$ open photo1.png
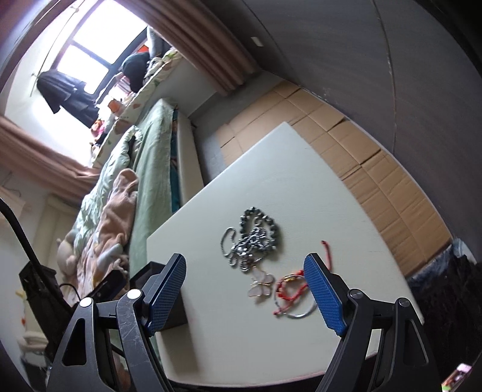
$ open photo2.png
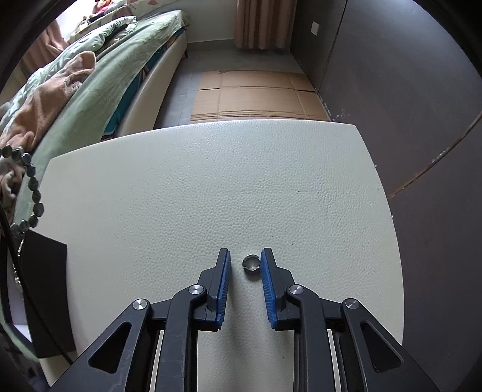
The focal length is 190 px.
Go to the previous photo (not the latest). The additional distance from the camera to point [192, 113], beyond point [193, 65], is 50 centimeters.
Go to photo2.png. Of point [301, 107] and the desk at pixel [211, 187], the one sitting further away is point [301, 107].
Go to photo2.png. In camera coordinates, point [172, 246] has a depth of 13 centimeters.
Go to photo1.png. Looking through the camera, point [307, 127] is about 85 centimeters away.
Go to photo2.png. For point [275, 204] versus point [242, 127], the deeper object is point [242, 127].
